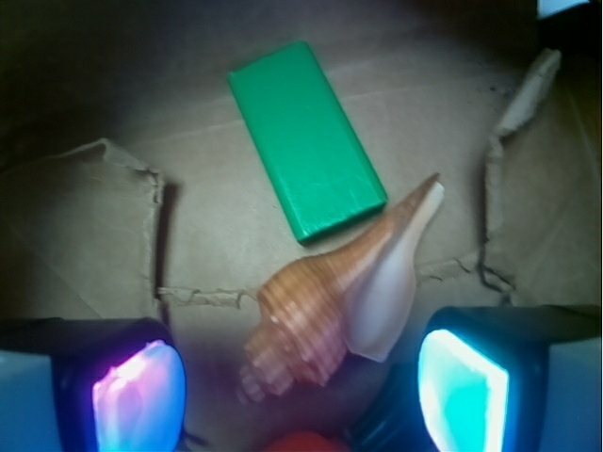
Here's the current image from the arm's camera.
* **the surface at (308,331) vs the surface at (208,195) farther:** the surface at (208,195)
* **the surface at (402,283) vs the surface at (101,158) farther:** the surface at (101,158)
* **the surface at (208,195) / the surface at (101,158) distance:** 4.3 cm
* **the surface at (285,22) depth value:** 10.4 cm
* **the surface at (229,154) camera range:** 11.2 cm
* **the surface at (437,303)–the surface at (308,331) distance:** 5.1 cm
